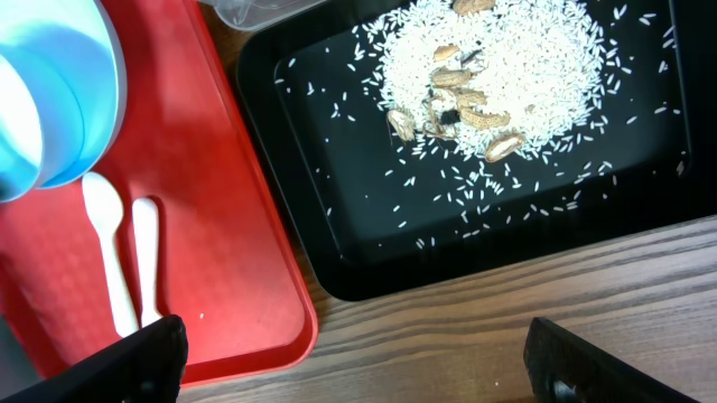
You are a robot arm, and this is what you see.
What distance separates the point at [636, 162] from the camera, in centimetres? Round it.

24 cm

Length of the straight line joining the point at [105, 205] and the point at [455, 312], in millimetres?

296 mm

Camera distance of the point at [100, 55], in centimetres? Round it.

26 cm

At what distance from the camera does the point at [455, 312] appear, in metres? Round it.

0.29 m

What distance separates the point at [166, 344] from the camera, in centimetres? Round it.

8 cm

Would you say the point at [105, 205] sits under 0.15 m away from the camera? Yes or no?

no

